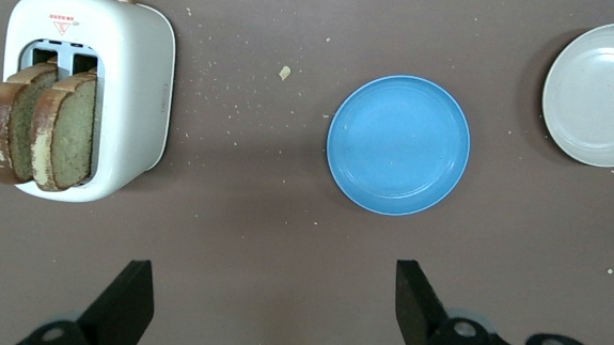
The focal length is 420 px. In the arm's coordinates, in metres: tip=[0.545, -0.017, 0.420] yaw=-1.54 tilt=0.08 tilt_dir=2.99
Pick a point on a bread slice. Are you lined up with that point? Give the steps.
Bread slice: pixel (14, 96)
Spot straight below the gripper: (298, 105)
Error right in the picture ≈ -0.245 m
Error up in the picture ≈ 0.048 m
Picture right, in the arm's axes = (cos(yaw), sin(yaw)) = (cos(-1.54), sin(-1.54)) = (0.031, -1.000)
Picture up, in the arm's axes = (-sin(yaw), cos(yaw)) = (1.000, 0.031)
Move = error right × picture right + error up × picture up = -0.245 × (0.031, -1.000) + 0.048 × (1.000, 0.031) = (0.040, 0.246) m
Target = tip + move = (0.545, -0.017) + (0.040, 0.246) = (0.585, 0.229) m
Distance to move = √(0.040² + 0.246²) = 0.249 m
Lined up (within 0.02 m)? 0.249 ≥ 0.02, so no
